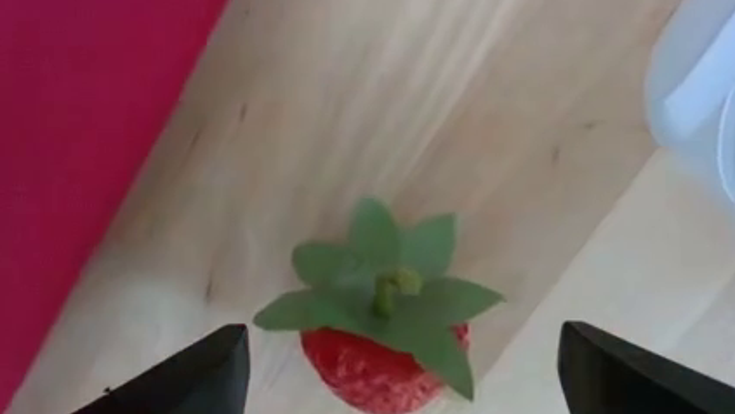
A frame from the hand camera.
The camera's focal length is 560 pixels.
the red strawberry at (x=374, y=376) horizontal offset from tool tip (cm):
0.6 left
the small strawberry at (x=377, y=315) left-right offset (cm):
0.5 left
